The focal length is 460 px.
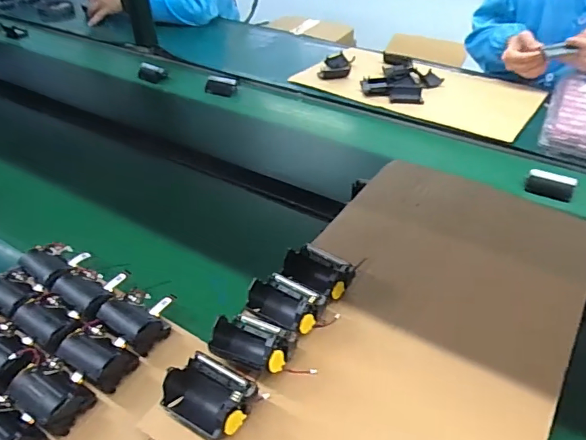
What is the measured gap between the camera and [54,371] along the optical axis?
46.5 centimetres

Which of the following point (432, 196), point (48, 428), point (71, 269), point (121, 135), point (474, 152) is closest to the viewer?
point (48, 428)

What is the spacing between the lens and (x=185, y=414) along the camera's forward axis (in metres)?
0.414

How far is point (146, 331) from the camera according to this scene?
1.603ft

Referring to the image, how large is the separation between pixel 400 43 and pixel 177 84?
3.383ft

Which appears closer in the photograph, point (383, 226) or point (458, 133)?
point (383, 226)

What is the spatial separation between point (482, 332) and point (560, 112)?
1.868 feet

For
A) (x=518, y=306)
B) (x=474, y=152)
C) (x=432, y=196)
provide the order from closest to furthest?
(x=518, y=306) < (x=432, y=196) < (x=474, y=152)

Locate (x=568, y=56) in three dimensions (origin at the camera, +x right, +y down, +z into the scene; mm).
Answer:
(573, -341, 964)

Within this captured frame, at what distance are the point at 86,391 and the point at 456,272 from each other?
40.4cm

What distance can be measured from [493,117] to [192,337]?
2.363ft

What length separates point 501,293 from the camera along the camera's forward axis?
49.5cm

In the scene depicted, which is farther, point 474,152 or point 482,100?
point 482,100

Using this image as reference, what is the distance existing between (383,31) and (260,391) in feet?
5.442

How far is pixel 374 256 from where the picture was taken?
0.563 m

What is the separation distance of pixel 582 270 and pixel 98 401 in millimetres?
538

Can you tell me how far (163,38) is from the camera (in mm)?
1171

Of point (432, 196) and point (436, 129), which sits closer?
point (432, 196)

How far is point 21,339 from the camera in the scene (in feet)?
1.627

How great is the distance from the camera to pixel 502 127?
2.875ft

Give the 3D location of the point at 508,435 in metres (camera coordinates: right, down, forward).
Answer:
(0.182, 0.182, 0.392)

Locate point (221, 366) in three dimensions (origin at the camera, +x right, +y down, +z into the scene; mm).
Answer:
(-63, 130, 411)

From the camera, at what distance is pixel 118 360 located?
46.4 cm
